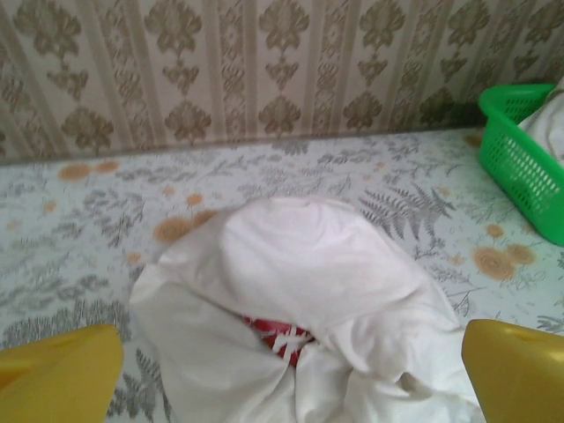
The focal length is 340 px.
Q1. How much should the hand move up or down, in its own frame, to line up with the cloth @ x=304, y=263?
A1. down 3.8 inches

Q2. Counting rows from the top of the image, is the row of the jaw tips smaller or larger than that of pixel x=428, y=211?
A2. larger

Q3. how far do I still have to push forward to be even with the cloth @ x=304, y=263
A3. 7.0 inches

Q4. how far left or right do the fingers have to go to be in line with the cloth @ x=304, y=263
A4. right 0.6 inches

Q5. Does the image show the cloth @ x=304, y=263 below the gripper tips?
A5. no

